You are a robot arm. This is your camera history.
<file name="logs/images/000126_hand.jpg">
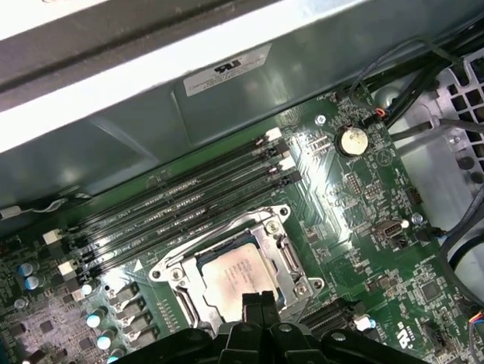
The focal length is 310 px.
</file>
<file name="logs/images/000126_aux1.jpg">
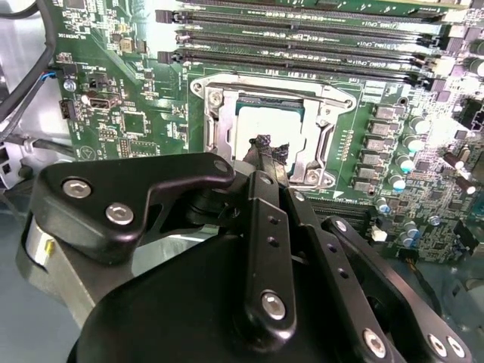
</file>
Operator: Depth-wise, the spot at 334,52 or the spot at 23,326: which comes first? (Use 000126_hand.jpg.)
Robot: spot at 334,52
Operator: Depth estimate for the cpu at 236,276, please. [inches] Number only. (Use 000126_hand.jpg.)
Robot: 7.8
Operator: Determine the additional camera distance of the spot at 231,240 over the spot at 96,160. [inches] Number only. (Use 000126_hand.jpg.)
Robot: 2.5
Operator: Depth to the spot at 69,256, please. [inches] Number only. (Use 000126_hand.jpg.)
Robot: 7.1
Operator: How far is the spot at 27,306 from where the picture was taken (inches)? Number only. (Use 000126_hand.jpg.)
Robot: 7.5
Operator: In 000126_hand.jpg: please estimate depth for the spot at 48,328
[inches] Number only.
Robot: 7.5
